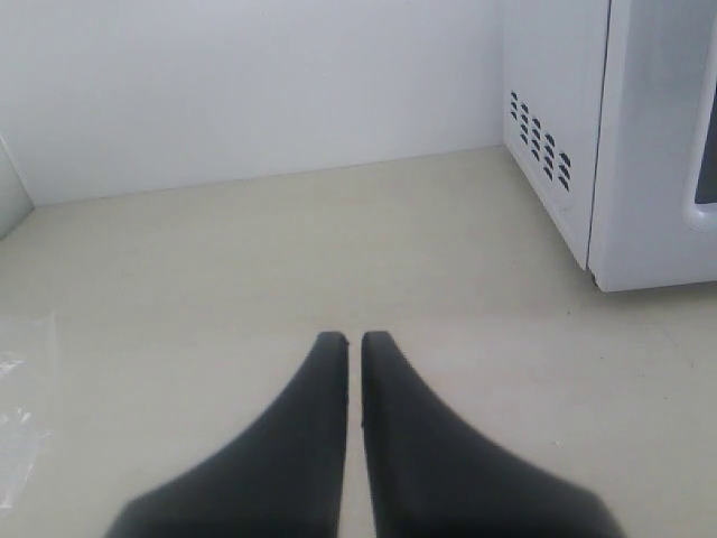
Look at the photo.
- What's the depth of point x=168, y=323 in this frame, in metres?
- 0.45 m
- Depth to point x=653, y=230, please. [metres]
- 0.34 m
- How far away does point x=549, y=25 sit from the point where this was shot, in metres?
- 0.41 m
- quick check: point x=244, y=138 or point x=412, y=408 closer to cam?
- Point x=412, y=408
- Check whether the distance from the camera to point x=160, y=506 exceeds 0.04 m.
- Yes
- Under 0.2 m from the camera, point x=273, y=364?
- No
